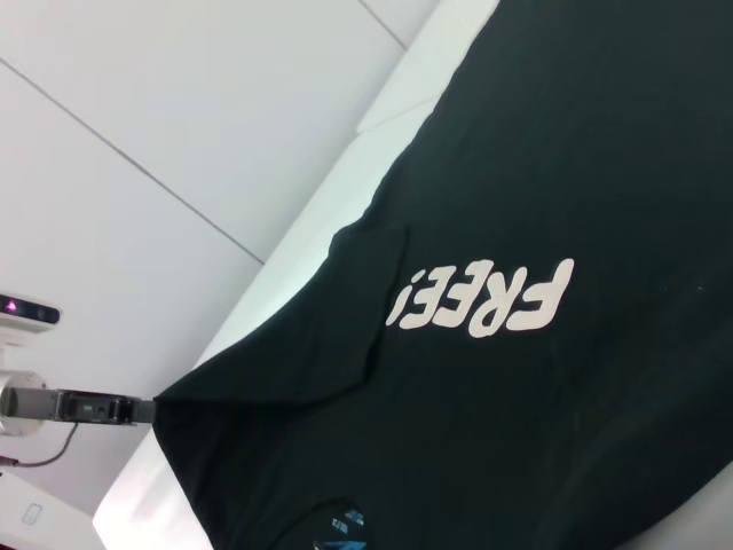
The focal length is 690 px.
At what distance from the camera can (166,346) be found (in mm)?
932

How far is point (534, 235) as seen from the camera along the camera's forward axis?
0.439 metres

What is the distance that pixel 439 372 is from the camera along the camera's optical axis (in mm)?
419

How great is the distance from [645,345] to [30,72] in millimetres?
803

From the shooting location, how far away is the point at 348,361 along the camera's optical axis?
1.684 ft

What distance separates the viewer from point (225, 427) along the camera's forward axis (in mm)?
561

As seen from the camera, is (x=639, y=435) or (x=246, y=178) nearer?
(x=639, y=435)

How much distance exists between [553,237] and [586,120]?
0.357 ft

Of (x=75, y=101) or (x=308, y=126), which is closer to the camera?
(x=75, y=101)

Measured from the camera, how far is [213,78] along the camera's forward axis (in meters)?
0.946

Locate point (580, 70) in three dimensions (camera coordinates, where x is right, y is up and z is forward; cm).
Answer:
(15.9, 15.9, 53.8)

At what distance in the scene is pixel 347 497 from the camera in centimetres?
41.3

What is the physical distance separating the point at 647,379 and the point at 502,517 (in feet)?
0.288

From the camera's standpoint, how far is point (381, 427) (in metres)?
0.431

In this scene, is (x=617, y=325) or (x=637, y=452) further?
(x=617, y=325)

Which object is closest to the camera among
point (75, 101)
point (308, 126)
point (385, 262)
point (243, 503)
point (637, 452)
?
point (637, 452)

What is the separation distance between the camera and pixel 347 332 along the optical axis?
543mm

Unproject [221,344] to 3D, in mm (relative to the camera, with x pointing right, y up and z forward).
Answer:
(-183, -81, 841)

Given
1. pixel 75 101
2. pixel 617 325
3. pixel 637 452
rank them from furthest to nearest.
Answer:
pixel 75 101
pixel 617 325
pixel 637 452

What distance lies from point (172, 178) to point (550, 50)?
532mm

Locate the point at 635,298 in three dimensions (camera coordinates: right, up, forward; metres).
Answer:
(0.125, -0.010, 0.334)

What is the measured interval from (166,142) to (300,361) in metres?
0.486

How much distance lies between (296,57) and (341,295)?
52.6 cm
